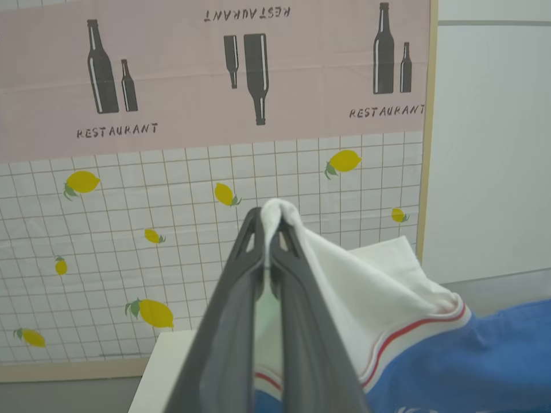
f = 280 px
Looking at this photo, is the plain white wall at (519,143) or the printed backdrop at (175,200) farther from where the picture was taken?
The plain white wall
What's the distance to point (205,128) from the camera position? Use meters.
0.598 m
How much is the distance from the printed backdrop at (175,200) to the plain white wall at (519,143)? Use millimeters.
1030 mm
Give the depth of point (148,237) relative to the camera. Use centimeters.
65.1 cm
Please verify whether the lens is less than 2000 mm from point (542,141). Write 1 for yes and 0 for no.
1
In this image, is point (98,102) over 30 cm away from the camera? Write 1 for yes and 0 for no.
1
